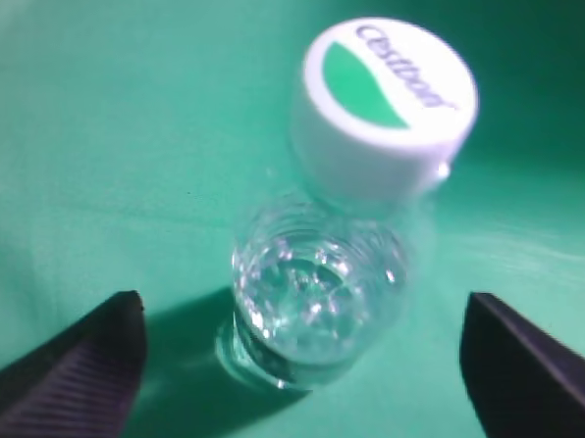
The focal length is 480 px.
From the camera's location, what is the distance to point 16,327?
0.732 feet

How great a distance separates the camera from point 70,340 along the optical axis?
93 mm

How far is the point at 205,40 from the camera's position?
311mm

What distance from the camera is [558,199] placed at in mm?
271

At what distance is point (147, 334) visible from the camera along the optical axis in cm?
22.5

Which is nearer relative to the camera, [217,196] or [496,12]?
[217,196]

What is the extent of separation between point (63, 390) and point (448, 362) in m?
0.182

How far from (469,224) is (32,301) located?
0.221 m

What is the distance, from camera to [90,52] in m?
0.301

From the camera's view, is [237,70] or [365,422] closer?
[365,422]

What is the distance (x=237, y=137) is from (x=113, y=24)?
122mm

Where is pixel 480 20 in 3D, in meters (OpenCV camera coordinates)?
(0.134, -0.143, 0.341)

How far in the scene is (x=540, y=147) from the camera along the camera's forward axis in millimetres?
289

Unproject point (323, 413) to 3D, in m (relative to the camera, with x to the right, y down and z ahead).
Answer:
(0.013, 0.084, 0.211)

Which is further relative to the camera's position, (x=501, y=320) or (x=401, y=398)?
(x=401, y=398)

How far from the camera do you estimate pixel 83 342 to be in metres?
0.092

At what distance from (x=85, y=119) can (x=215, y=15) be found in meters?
0.113

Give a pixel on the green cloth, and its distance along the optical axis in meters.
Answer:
(112,129), 0.276 meters
